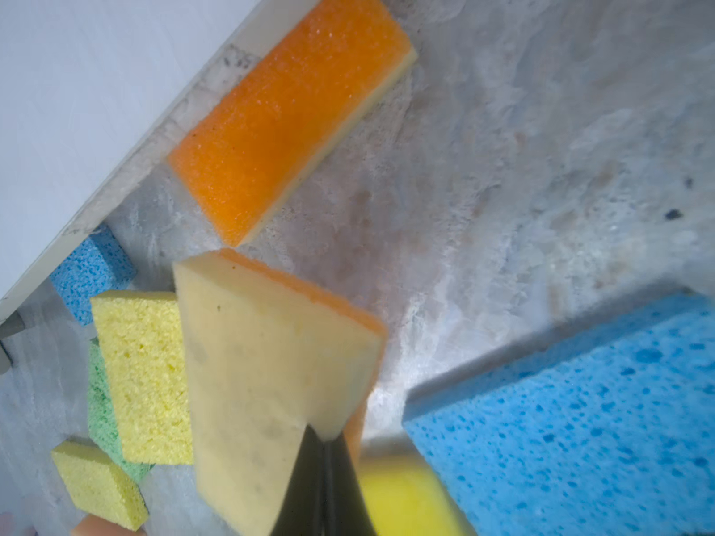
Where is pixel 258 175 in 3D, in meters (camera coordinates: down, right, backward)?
(-0.040, -0.047, -0.135)

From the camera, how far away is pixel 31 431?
1.149 feet

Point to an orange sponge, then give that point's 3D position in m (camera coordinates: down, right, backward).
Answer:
[284,121], at (-0.058, -0.032, -0.125)

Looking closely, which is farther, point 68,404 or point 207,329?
point 68,404

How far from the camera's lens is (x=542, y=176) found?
0.12 metres

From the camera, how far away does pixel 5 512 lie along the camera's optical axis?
1.488 feet

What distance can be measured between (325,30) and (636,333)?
149mm

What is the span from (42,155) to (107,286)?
11.4 centimetres

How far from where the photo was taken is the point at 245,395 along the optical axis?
9.4 cm

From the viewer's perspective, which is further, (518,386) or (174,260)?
(174,260)

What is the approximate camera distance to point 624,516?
132 mm

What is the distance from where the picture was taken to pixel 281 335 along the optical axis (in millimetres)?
79

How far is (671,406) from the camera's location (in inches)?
4.62

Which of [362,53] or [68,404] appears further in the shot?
[68,404]

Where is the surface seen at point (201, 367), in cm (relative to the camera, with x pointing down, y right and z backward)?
(3.3, -5.5, -10.0)

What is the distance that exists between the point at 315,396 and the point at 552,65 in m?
0.13

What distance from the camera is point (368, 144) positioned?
13.6cm

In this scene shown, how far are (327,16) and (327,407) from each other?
0.12 meters
